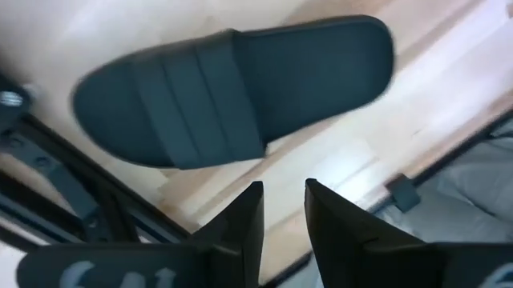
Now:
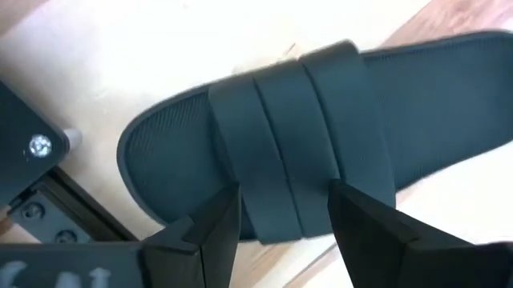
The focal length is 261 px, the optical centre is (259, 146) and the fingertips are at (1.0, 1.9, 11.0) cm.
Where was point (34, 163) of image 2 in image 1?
[8, 112]
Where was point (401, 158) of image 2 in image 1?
[283, 114]
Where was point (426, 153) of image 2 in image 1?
[307, 108]
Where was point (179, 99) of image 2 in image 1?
[112, 67]
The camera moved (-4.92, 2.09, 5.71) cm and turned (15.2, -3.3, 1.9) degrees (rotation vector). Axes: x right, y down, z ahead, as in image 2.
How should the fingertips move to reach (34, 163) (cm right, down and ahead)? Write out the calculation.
Match in image 1: (8, 112)
Lens distortion: small
With the camera's turn undone = (8, 112) rotated by (-15.2, 3.3, -1.9) degrees = (34, 189)
Parallax in y = 189 − 163 = 26 px
Pixels from centre = 189 − 146 = 43 px
Depth = (focal length × move down − pixels from centre × move ahead) ÷ parallax = (261 × 2.09 − 43 × 5.71) ÷ 26 = (545.49 − 245.53) ÷ 26 = 299.96 ÷ 26 = 11.5 cm
Right of the camera = (x − centre x) × depth ÷ focal length = (34 − 259) × 11.5 ÷ 261 = -9.9 cm
Down from the camera = (y − centre y) × depth ÷ focal length = (163 − 146) × 11.5 ÷ 261 = 0.7 cm
Offset = (right, down, depth) − fingertips = (-9.9, 0.7, 11.5) − (1.0, 1.9, 11.0) = (-10.9, -1.2, 0.5) cm
If I closed now, would that point be between the fingertips? no
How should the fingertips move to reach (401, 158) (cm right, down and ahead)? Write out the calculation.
Match in image 1: (283, 114)
Lens distortion: small
With the camera's turn undone = (283, 114) rotated by (-15.2, 3.3, -1.9) degrees = (298, 183)
Parallax in x = 298 − 401 = -103 px
Pixels from centre = 298 − 259 = 39 px
Depth = (focal length × move right − pixels from centre × move ahead) ÷ parallax = (261 × (-4.92) − 39 × 5.71) ÷ (-103) = (-1284.12 − 222.69) ÷ (-103) = -1506.81 ÷ (-103) = 14.6 cm
Right of the camera ≈ 8.1 cm
Down from the camera ≈ 0.7 cm
Offset = (right, down, depth) − fingertips = (8.1, 0.7, 14.6) − (1.0, 1.9, 11.0) = (7.1, -1.2, 3.6) cm
If I closed now, would that point be between the fingertips? no
